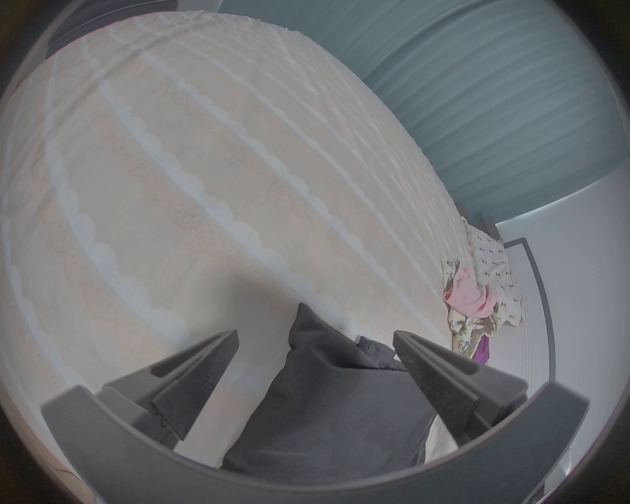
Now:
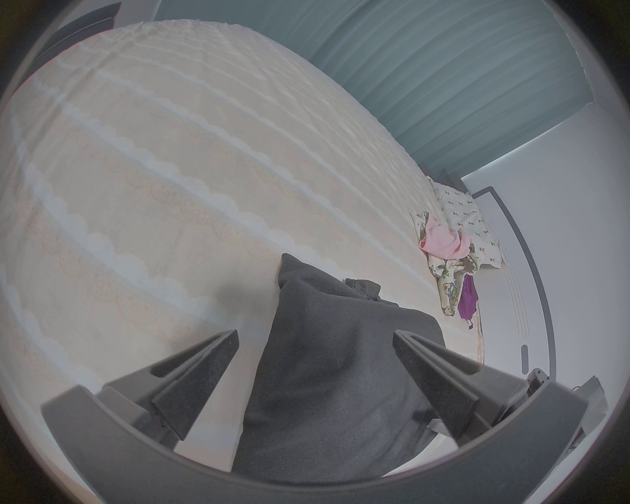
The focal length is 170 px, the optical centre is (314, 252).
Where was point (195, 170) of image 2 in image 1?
[222, 189]
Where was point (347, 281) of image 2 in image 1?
[362, 340]
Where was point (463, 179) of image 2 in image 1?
[497, 225]
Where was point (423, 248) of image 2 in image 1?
[447, 300]
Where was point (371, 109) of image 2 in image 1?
[417, 138]
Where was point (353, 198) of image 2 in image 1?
[388, 241]
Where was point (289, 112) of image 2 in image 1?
[336, 134]
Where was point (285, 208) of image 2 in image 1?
[313, 248]
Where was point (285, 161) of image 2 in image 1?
[324, 192]
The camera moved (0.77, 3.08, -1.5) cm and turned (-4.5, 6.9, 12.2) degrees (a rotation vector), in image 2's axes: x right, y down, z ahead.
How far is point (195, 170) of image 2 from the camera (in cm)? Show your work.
Same point in image 1: (222, 189)
Lens distortion: too large to triangulate
Depth by eye ≈ 11.8 cm
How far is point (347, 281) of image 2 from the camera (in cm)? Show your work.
Same point in image 1: (362, 340)
Lens distortion: too large to triangulate
Depth by eye ≈ 18.1 cm
